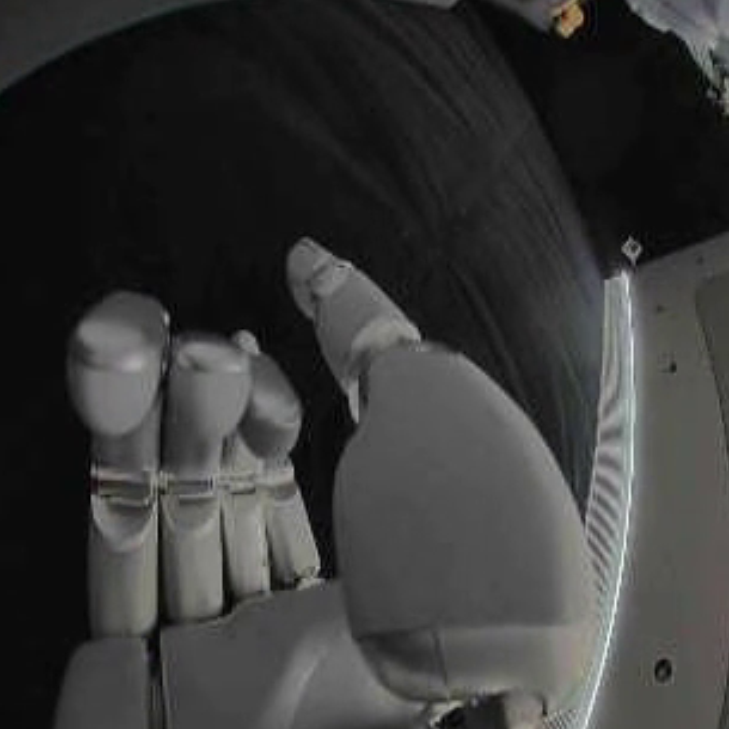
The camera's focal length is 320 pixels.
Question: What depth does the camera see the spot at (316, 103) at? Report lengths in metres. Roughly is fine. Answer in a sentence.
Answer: The spot at (316, 103) sits 0.8 metres from the camera.

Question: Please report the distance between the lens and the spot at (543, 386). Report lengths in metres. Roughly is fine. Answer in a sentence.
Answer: The distance between the lens and the spot at (543, 386) is 1.4 metres.

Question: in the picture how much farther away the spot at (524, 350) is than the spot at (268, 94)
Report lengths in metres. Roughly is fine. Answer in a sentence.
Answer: Relative to the camera, the spot at (524, 350) is deeper than the spot at (268, 94) by 0.6 metres.

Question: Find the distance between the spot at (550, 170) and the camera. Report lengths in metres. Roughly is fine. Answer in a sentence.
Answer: The range from the camera to the spot at (550, 170) is 1.9 metres.

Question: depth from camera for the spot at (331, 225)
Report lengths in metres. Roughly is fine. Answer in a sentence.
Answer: As far as I can tell, the spot at (331, 225) is 0.8 metres from the camera.

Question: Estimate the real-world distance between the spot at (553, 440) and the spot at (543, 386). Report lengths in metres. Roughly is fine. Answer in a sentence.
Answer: The distance from the spot at (553, 440) to the spot at (543, 386) is 0.2 metres.

